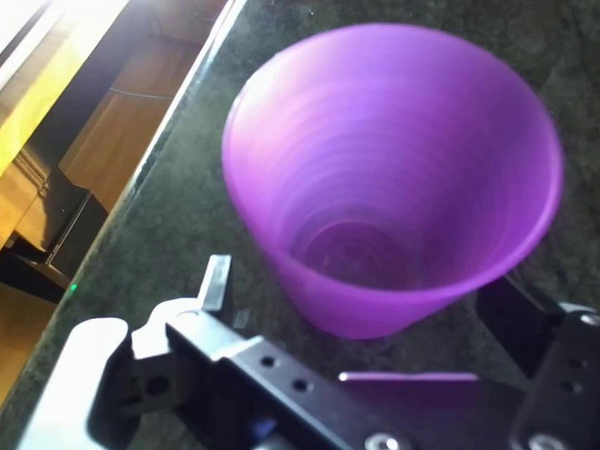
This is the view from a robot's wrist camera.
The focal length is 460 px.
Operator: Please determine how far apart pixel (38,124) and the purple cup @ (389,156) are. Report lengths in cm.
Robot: 37.3 centimeters.
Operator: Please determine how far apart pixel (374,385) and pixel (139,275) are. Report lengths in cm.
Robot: 12.0 centimeters.
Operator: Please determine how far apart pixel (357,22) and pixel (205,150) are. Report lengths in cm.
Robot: 10.8 centimeters.
